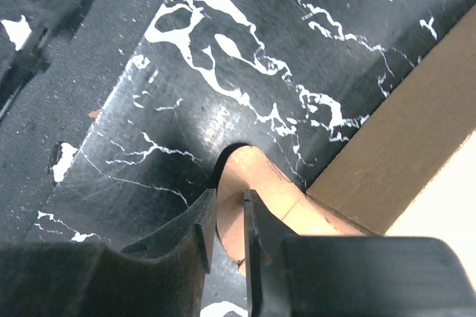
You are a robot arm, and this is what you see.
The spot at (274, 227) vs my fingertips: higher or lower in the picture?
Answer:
lower
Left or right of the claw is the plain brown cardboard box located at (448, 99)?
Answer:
right
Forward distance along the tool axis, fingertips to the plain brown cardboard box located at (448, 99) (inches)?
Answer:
1.1
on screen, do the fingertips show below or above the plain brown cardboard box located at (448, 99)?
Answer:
below
